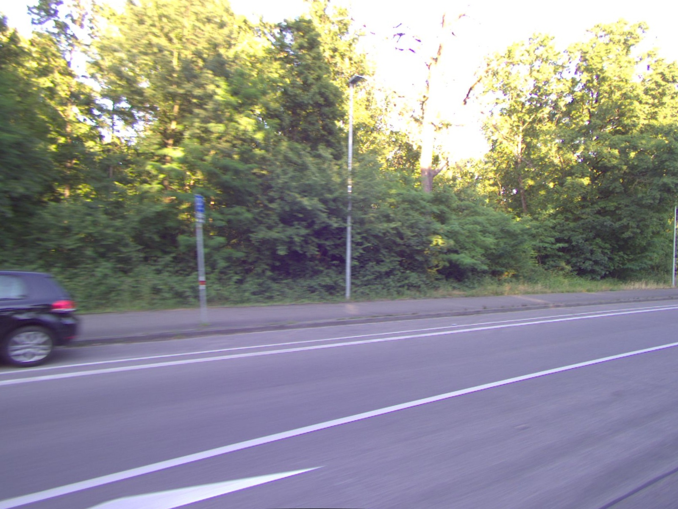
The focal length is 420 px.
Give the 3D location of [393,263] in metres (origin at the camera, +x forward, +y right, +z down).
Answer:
(19.58, 2.54, 0.39)

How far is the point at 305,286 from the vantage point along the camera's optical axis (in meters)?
16.5

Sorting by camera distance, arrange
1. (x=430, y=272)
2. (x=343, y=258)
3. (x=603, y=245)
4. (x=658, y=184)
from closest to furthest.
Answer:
(x=343, y=258), (x=430, y=272), (x=658, y=184), (x=603, y=245)

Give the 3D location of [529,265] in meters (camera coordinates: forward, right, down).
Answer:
(28.15, 12.54, 0.72)

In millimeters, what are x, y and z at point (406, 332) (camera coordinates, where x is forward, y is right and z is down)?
(10122, 1621, 1797)

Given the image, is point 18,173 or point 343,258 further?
point 343,258

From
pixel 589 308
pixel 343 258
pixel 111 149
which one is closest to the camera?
pixel 111 149

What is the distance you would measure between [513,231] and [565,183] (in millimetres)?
9417

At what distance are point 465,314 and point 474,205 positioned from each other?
12767 millimetres

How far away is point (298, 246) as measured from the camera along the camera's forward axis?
16563 mm

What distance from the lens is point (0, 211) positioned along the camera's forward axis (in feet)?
36.3

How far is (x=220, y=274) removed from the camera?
605 inches

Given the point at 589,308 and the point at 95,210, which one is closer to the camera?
the point at 95,210

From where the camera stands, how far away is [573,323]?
11808mm

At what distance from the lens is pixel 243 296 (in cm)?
1450

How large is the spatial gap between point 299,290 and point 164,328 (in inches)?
280

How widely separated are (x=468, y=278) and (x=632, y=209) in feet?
51.3

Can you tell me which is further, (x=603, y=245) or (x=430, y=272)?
(x=603, y=245)

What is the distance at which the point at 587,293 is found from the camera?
2346 cm

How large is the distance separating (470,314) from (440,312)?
97 cm

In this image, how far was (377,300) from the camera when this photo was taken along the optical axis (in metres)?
16.6

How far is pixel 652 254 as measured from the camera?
36578mm

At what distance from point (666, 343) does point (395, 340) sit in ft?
17.6
